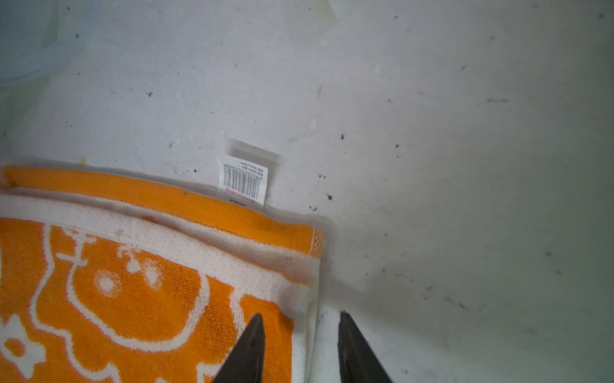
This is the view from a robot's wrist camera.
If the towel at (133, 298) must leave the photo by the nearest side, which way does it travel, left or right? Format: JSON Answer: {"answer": "left"}
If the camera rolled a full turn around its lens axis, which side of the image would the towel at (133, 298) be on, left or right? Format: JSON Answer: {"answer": "left"}
